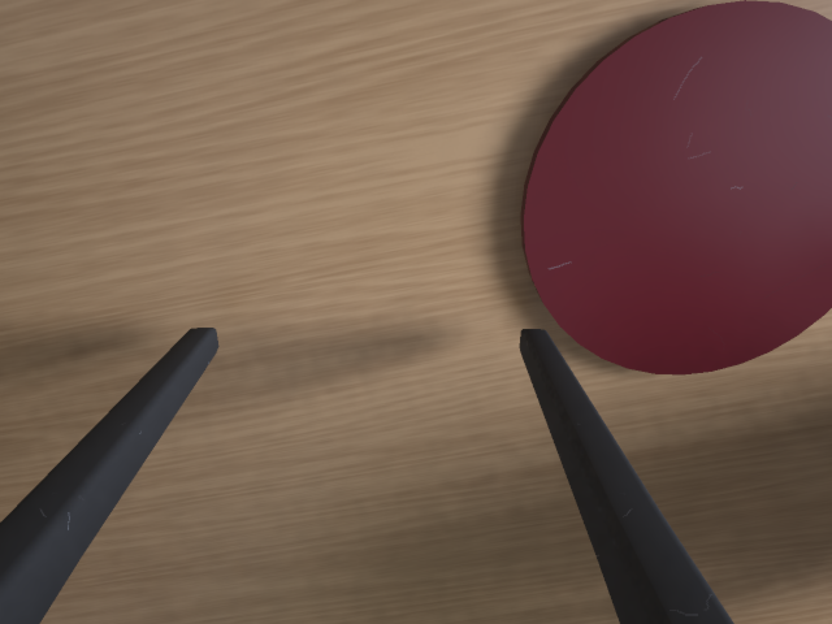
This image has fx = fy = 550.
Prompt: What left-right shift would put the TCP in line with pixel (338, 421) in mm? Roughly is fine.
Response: Maybe 10 mm left.

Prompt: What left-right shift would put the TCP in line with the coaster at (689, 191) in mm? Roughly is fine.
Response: Maybe 75 mm right.

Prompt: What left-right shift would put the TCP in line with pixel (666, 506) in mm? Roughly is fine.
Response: Maybe 88 mm right.

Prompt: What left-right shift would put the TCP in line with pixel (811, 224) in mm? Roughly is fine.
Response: Maybe 105 mm right.

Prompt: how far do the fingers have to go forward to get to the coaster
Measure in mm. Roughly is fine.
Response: That'd be 7 mm.

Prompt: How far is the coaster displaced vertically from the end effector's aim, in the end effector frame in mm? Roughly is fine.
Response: 34 mm up.

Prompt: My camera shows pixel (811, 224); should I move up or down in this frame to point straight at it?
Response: I'd say up.

